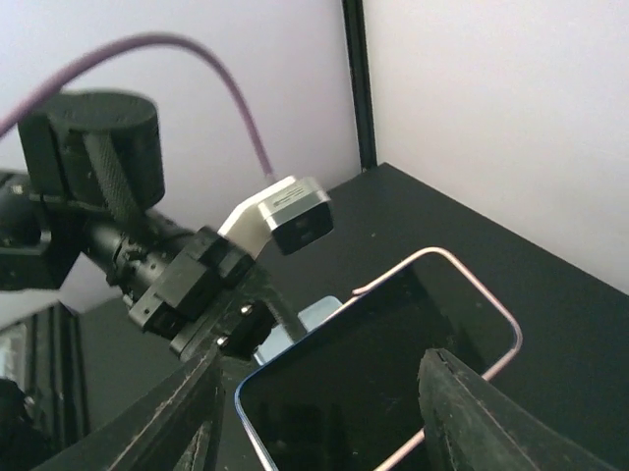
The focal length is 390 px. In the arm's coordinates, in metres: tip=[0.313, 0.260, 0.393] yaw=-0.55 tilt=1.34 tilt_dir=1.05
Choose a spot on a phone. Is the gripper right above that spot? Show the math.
Phone: pixel (332, 404)
Going straight down, the gripper lands: below the picture
Error right in the picture ≈ -0.007 m
Error up in the picture ≈ 0.042 m
Picture right, in the arm's axes = (cos(yaw), sin(yaw)) = (cos(-0.55), sin(-0.55)) = (0.853, -0.523)
Picture up, in the arm's axes = (-sin(yaw), cos(yaw)) = (0.523, 0.853)
Move = error right · picture right + error up · picture up = -0.007 · (0.853, -0.523) + 0.042 · (0.523, 0.853) = (0.016, 0.039) m
Goal = tip + move = (0.313, 0.260) + (0.016, 0.039) = (0.329, 0.299) m
Distance to move = √(0.016² + 0.039²) = 0.042 m
Lined up (within 0.02 m)? 0.042 ≥ 0.02, so no
